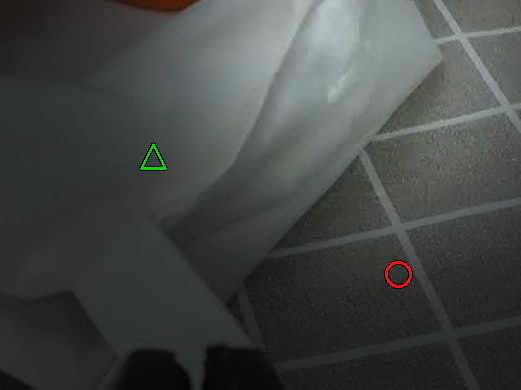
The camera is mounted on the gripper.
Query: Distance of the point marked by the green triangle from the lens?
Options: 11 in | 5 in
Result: 11 in
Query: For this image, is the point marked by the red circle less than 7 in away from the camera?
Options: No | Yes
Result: No
